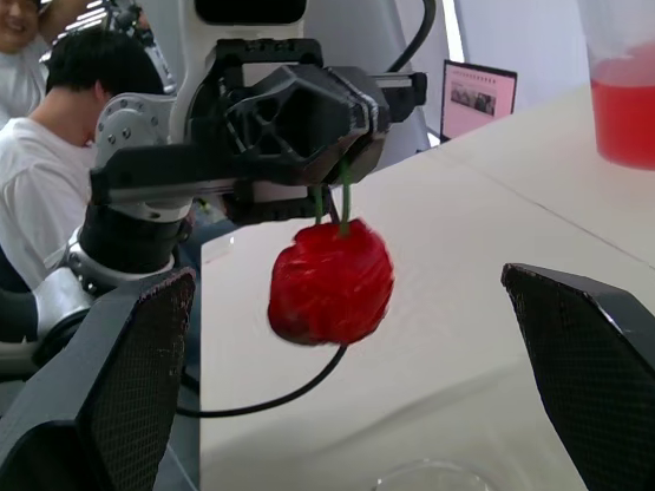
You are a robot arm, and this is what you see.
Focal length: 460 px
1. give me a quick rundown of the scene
A robot arm is holding a red, fruit-like object by its green stems above a white table, with the camera's own dark gripper fingers at the left and right edges. A container of red liquid and a screen are further back on the right. Two people in white tops are in the background on the left.
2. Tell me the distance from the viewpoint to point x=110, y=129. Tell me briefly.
Depth: 24.4 centimetres.
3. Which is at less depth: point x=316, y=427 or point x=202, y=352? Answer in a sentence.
Point x=316, y=427 is nearer the lens.
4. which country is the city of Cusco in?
Cusco is in Peru.
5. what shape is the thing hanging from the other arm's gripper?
Roughly round
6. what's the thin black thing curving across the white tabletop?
It's a black cable.
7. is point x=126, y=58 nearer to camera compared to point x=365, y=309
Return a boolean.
false
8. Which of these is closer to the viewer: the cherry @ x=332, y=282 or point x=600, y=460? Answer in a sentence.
Point x=600, y=460 is closest.
